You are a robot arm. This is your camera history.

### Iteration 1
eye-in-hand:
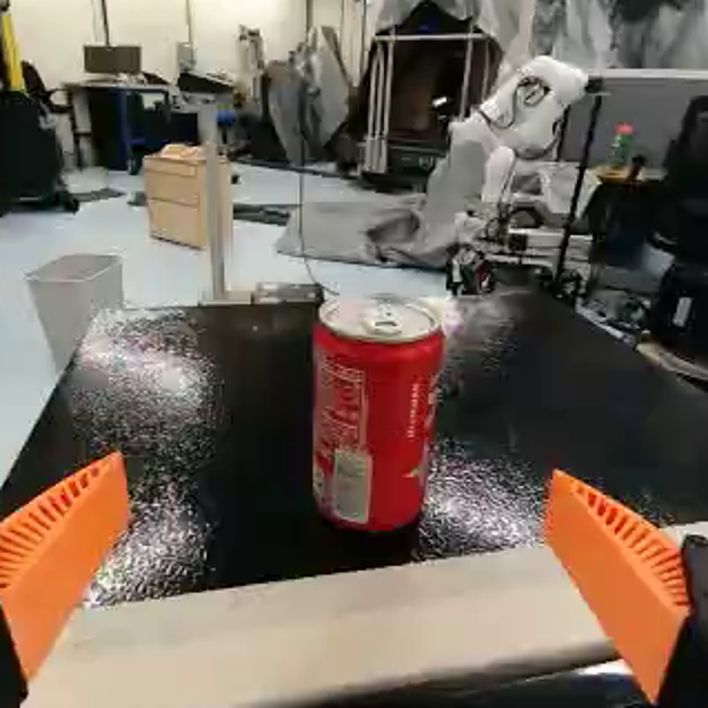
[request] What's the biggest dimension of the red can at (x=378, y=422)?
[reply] 112 mm

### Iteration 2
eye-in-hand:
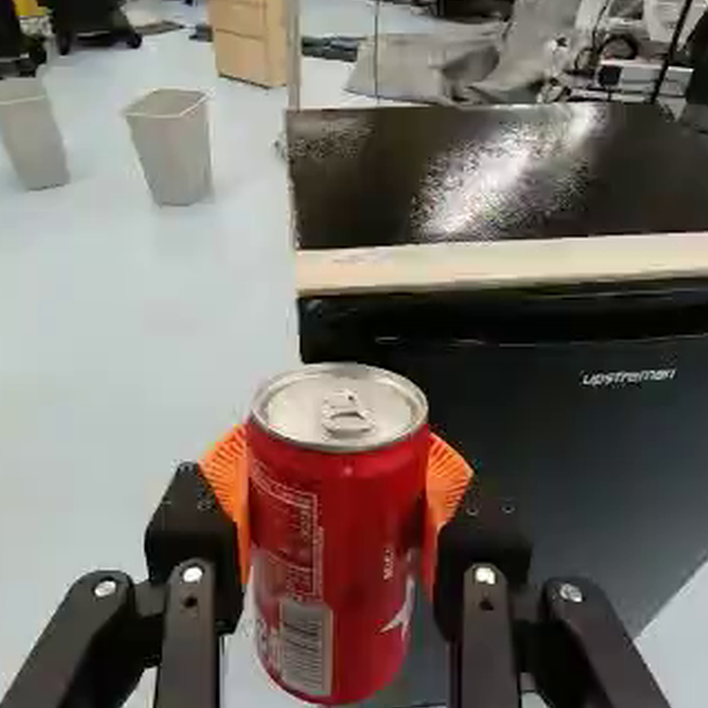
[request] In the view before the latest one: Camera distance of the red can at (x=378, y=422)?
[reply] 228 mm
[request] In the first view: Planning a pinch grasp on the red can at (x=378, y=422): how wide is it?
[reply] 53 mm
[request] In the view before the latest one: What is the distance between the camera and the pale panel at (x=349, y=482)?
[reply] 247 mm
